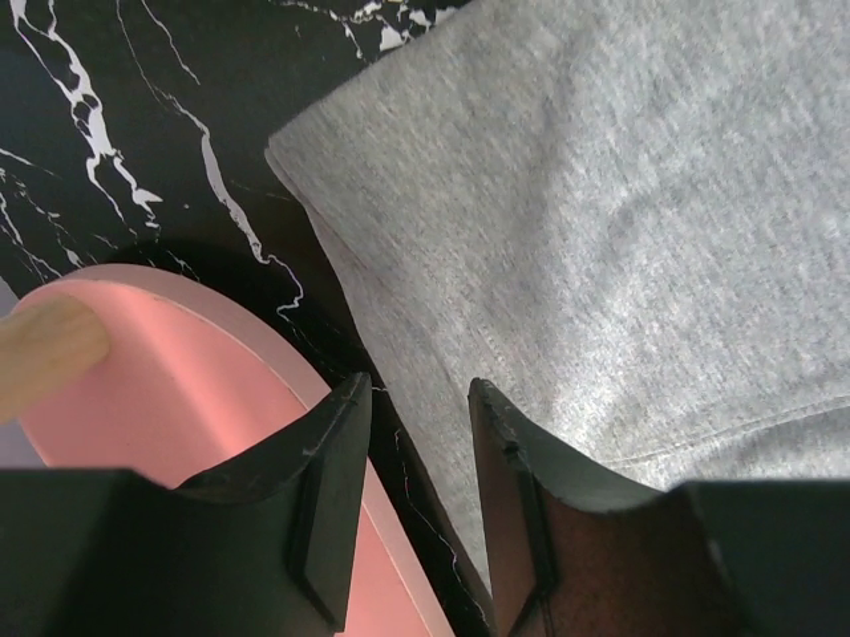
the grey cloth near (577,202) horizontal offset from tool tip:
right by 0.045 metres
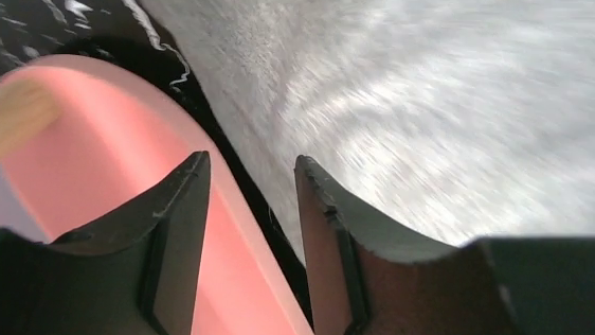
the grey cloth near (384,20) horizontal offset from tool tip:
right by 0.054 metres
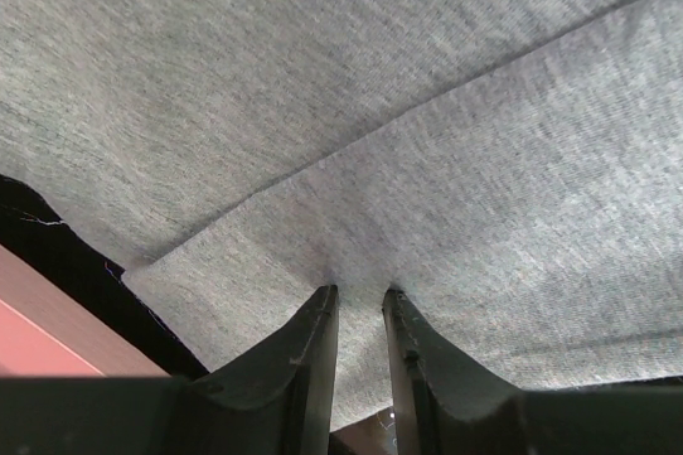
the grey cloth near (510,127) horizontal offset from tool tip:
right by 0.031 metres
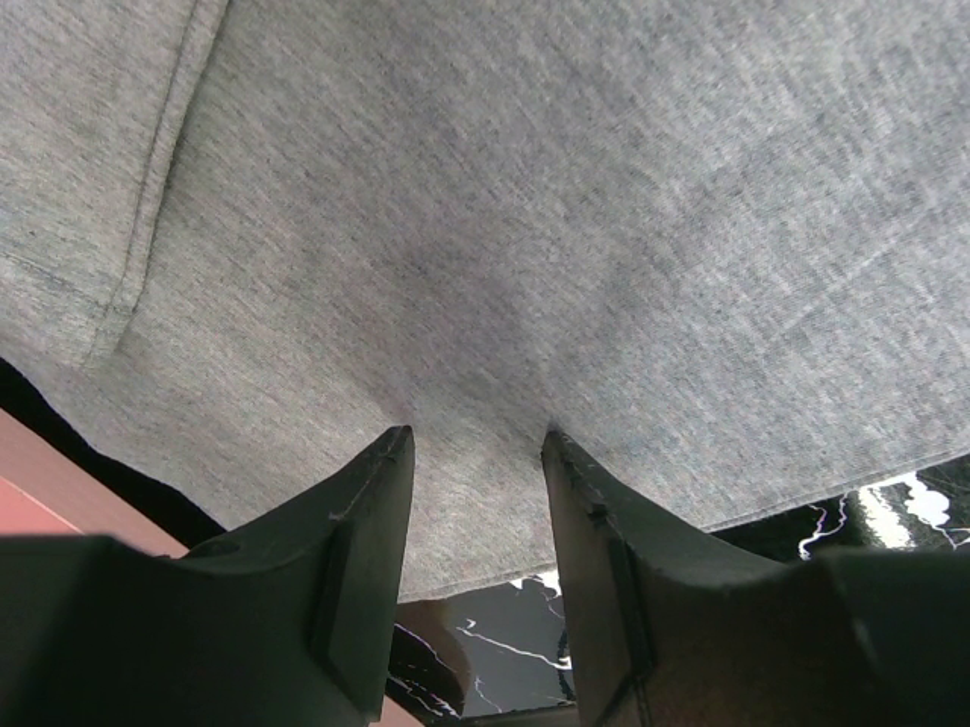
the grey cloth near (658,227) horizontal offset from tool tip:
right by 0.034 metres
